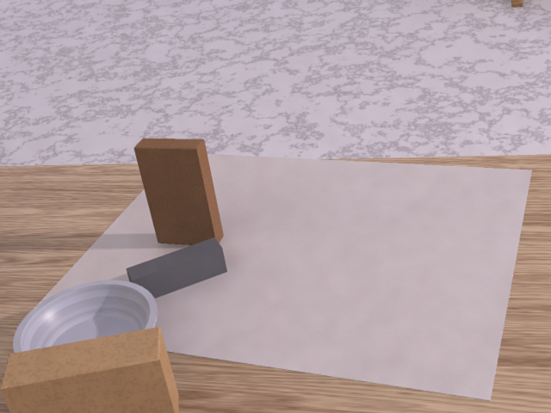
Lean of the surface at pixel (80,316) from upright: 43°
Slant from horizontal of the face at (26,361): 0°
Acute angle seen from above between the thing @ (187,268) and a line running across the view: 24°
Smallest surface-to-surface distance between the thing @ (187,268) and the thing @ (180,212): 0.016 meters
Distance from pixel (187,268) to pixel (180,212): 0.049 meters
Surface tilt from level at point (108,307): 49°
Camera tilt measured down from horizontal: 31°
